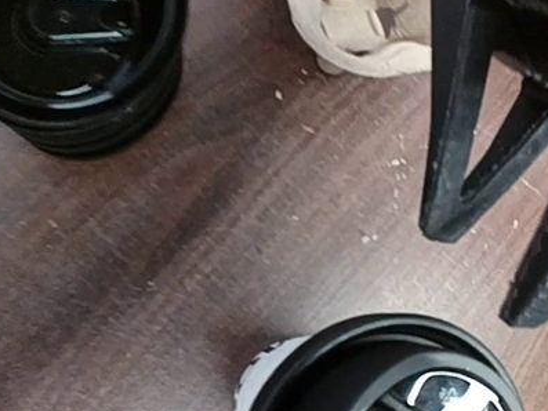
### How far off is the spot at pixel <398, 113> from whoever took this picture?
262 mm from the camera.

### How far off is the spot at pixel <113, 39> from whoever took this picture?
161 mm from the camera.

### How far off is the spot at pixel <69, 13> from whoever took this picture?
154 mm from the camera.

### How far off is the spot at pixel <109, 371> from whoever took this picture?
198 mm from the camera.

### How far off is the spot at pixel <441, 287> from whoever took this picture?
245 mm from the camera.

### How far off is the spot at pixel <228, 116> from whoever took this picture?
238 mm from the camera.

